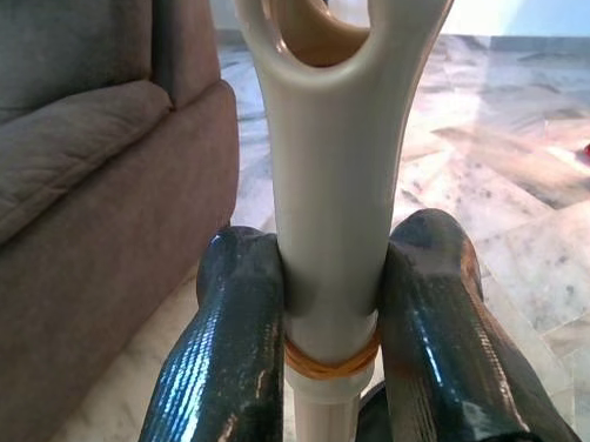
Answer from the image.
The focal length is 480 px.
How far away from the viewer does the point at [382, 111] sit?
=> 66 mm
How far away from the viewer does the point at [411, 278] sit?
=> 76 mm
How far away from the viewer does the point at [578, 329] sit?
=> 1027 mm
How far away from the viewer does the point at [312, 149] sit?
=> 72 mm
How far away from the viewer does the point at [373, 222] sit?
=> 80 mm
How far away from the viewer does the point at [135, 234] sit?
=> 895 mm
